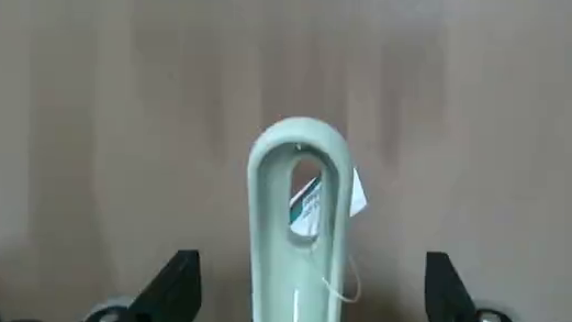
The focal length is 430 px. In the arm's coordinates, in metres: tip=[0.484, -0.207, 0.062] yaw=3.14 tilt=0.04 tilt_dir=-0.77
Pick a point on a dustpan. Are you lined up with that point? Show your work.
Dustpan: at (295, 273)
Spot straight below the gripper: (315, 261)
Error right in the image ≈ -0.006 m
Error up in the image ≈ -0.003 m
Image right, in the arm's axes = (cos(yaw), sin(yaw)) = (cos(3.14), sin(3.14)) = (-1.000, 0.002)
Image up, in the arm's axes = (-sin(yaw), cos(yaw)) = (-0.002, -1.000)
Move = error right × image right + error up × image up = -0.006 × (-1.000, 0.002) + (-0.003) × (-0.002, -1.000) = (0.006, 0.003) m
Goal = tip + move = (0.484, -0.207) + (0.006, 0.003) = (0.490, -0.204) m
Length of the move = √(0.006² + 0.003²) = 0.007 m
Lined up (within 0.02 m)? 0.007 < 0.02, so yes
